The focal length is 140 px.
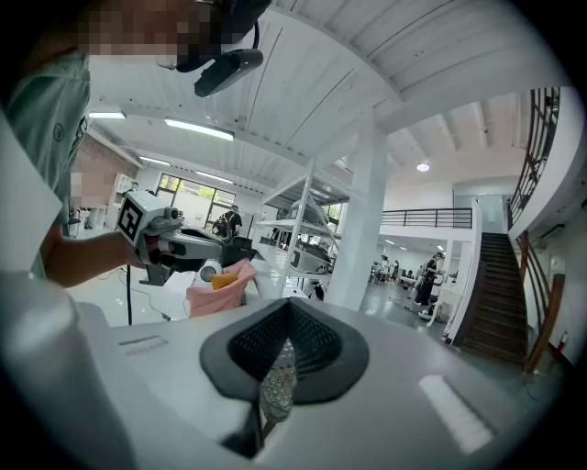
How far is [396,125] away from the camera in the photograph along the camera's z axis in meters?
1.046

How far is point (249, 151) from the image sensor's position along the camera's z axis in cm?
288.1

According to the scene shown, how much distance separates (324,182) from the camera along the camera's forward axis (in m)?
1.222

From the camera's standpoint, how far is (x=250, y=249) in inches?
80.85

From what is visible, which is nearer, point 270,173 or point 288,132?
point 288,132

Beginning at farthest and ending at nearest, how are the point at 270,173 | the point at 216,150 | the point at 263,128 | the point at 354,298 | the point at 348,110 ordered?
the point at 270,173 > the point at 216,150 > the point at 263,128 > the point at 348,110 > the point at 354,298

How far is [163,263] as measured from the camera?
0.614 ft

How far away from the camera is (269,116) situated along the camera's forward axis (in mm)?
1744

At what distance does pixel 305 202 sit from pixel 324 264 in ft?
2.063

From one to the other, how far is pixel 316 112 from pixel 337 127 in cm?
37.6

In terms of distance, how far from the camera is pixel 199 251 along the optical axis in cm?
19.0

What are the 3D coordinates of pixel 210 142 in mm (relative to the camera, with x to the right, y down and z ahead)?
(-1868, -2074, 2656)

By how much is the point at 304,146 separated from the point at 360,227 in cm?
200.2

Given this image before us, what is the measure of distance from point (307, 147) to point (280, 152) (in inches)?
20.78

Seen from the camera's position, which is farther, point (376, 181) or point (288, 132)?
point (288, 132)

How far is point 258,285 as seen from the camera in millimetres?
1736

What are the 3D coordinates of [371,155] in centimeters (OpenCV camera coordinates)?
(74.4, -70.0, 108.1)

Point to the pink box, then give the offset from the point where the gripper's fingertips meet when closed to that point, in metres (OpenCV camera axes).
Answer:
(212, 302), offset (-0.824, 0.696, 1.165)

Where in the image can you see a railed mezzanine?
(426, 218)

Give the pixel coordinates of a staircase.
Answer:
(503, 294)
